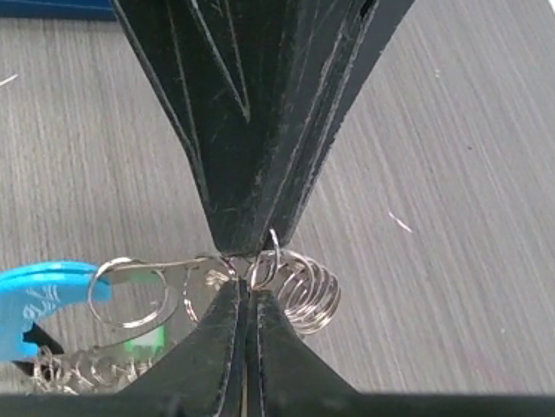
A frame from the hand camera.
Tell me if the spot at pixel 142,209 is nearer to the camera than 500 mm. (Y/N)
Y
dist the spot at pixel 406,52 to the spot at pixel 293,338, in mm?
about 480 mm
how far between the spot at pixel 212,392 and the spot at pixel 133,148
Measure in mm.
about 317 mm
